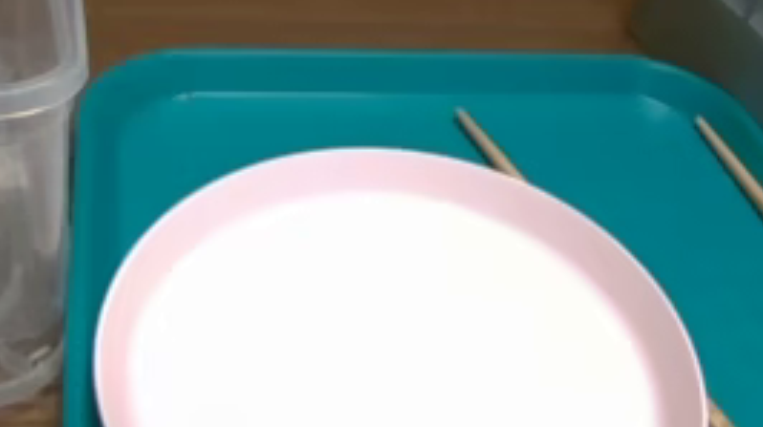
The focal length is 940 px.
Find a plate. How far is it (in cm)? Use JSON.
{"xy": [405, 408], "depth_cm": 28.6}
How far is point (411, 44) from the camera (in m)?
0.470
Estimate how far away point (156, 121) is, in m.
0.377
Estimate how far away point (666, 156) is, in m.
0.428
